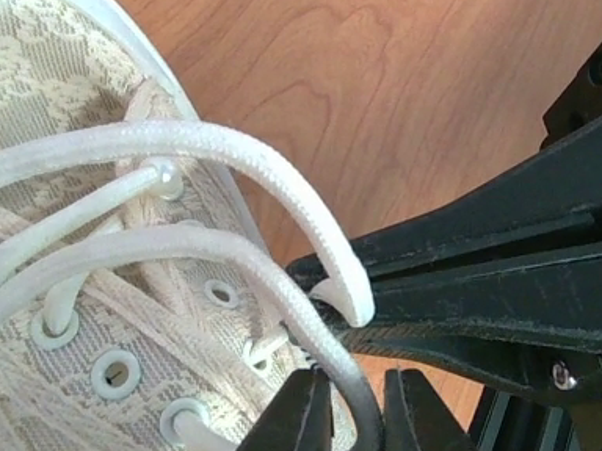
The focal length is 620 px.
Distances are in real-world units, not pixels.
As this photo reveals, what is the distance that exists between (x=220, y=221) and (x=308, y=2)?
13.6 cm

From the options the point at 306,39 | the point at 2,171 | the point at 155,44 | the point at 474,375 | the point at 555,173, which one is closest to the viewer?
the point at 2,171

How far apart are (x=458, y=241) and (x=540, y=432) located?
199 mm

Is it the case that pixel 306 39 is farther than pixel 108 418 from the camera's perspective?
Yes

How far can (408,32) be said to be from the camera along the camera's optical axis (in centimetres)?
28.8

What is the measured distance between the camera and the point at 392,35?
0.919 feet

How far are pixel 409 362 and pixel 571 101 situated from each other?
0.421ft

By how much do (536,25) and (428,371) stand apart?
230mm

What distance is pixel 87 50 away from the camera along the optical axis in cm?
14.9

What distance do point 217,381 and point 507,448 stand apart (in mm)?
182

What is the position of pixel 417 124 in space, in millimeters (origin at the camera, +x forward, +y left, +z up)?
(276, -54, 46)

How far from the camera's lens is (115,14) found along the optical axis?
6.12 inches

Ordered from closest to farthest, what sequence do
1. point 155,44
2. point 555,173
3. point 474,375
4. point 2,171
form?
point 2,171 → point 555,173 → point 474,375 → point 155,44

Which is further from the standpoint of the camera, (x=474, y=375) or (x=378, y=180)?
(x=378, y=180)

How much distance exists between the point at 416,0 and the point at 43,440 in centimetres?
25.5

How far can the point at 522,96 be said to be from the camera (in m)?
0.330

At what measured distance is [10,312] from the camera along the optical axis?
0.116m

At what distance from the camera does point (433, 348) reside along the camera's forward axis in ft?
0.439

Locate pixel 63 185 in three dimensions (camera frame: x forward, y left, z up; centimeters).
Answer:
(14.6, 5.5, 0.9)

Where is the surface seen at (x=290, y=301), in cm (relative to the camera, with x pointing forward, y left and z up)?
(9.6, 0.1, -1.2)

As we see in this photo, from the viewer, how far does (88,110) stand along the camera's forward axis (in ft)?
0.511

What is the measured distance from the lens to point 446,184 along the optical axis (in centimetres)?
27.8

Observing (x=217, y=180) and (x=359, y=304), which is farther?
(x=217, y=180)
